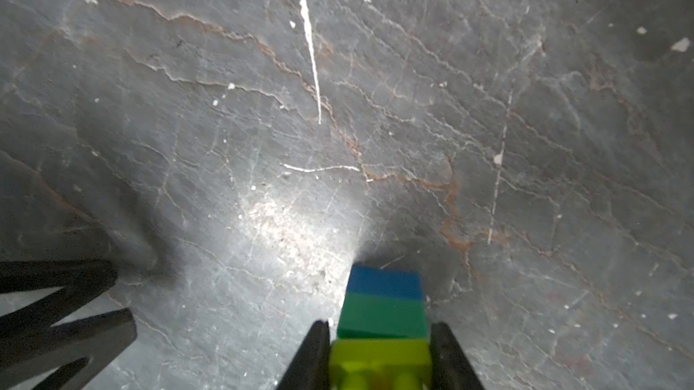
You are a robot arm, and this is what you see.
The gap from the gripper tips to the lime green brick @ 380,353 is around 12mm.
